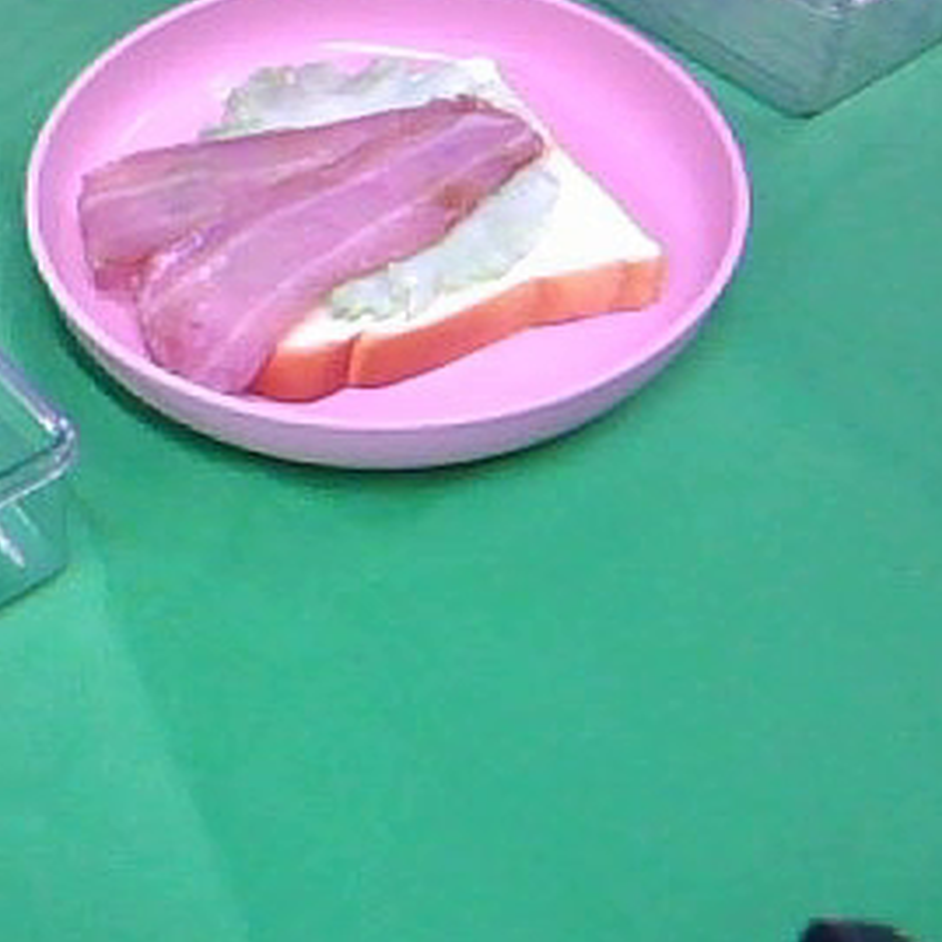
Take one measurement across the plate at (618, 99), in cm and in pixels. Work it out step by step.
Physical span: about 20.8 cm
Opposite edges: (26, 217), (747, 217)
Apparent span = 747 - 26 = 721 px
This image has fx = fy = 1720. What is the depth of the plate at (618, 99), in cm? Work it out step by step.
Distance from the camera = focal length * physical span / apparent span = 1720 * 20.8 / 721 = 49.6 cm
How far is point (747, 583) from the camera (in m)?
0.453
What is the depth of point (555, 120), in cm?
55.3
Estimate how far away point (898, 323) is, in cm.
51.0
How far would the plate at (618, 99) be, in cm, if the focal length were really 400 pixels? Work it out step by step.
Distance from the camera = focal length * physical span / apparent span = 400 * 20.8 / 721 = 11.5 cm
